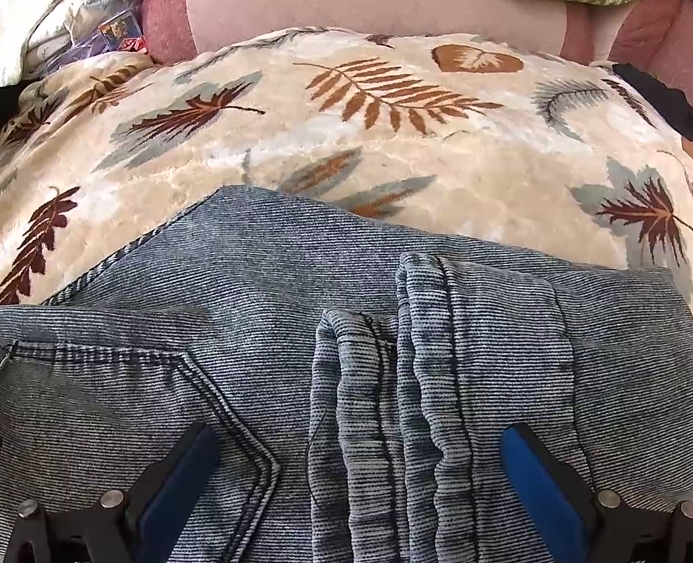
What's the spatial distance between the plush leaf-patterned blanket located at (468, 169) and point (427, 470) in mm? Digits only. 170
Depth estimate for the plush leaf-patterned blanket located at (468, 169), please. Measure in mm. Digits only. 192
how far between the jeans located at (357, 392) and point (281, 175)
Measure in mm. Digits only. 134
Is point (614, 534) or the jeans located at (357, 392) the nearer one? point (614, 534)
